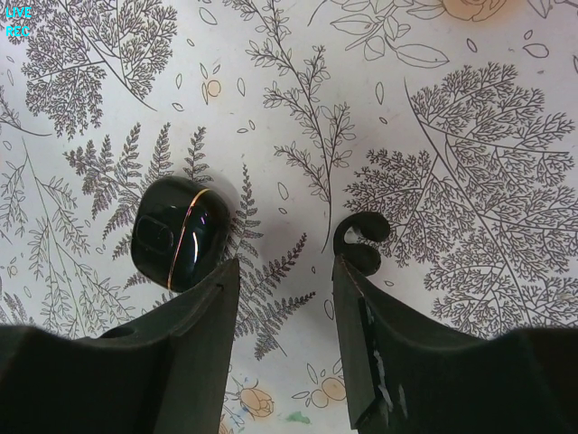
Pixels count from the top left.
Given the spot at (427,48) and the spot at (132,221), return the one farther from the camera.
The spot at (132,221), it's more distant.
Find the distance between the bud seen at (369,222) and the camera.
It's roughly 15.5 centimeters from the lens.
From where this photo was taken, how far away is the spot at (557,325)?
Maybe 14.1 centimeters.
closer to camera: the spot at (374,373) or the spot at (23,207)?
I'd say the spot at (374,373).
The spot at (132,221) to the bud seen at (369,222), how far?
12.6 centimeters
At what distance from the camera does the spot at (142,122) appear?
18.1 centimeters, roughly.
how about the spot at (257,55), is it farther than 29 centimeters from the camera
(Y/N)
N.
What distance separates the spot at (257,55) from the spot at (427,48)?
They're about 7.2 centimeters apart.
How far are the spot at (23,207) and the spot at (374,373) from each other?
Approximately 23.1 centimeters.
